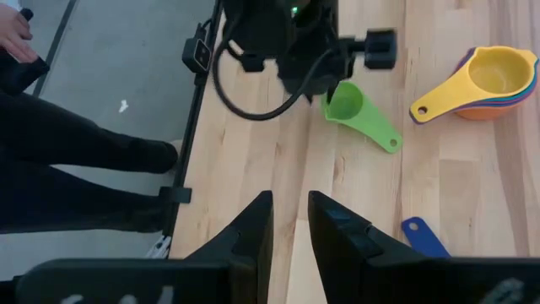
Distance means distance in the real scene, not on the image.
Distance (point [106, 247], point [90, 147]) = 73 centimeters
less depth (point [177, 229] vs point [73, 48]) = point [177, 229]
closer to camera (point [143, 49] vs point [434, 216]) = point [434, 216]
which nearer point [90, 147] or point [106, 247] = point [90, 147]
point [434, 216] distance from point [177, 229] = 38 centimeters
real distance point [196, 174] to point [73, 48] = 209 centimeters
